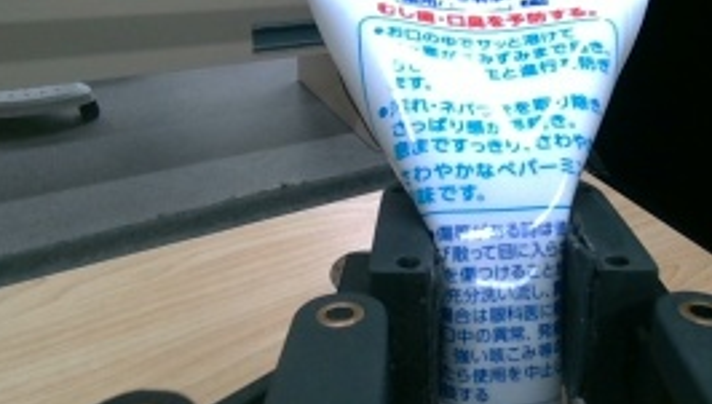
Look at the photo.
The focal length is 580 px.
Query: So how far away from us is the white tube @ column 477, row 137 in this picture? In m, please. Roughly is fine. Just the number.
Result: 0.09
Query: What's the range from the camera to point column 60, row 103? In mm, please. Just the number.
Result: 1709
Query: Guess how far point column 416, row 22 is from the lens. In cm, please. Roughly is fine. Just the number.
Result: 9
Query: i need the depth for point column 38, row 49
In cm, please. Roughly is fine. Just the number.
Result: 121
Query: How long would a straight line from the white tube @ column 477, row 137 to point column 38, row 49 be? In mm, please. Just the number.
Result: 1317
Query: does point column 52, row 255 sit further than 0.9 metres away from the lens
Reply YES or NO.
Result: YES
